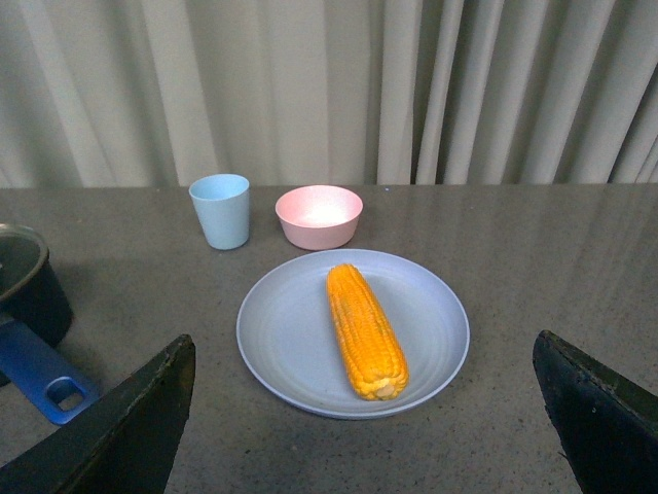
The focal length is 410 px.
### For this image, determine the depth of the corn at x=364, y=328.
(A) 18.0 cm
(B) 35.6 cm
B

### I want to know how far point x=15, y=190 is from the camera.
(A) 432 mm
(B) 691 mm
B

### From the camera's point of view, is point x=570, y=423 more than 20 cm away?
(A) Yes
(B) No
B

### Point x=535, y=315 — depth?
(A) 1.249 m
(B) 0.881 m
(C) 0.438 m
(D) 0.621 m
C

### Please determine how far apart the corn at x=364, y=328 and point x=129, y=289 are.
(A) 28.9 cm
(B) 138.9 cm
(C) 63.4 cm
A

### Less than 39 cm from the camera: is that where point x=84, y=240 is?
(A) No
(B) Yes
A

